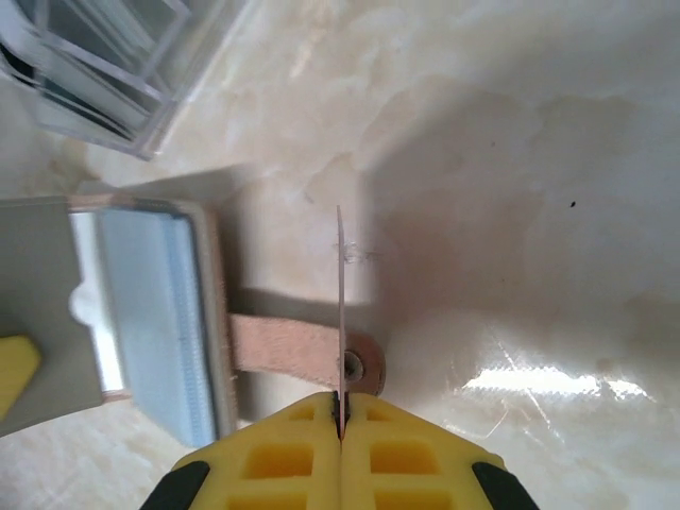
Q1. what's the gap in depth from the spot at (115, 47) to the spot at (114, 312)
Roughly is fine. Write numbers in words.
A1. sixty-seven millimetres

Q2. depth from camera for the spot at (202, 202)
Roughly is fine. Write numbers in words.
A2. one hundred sixty-four millimetres

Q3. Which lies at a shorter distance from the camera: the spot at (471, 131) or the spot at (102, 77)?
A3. the spot at (471, 131)

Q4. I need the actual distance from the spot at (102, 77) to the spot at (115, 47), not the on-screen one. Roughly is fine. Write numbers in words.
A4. twelve millimetres

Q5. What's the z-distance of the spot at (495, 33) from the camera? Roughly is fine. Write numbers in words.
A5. ninety-nine millimetres

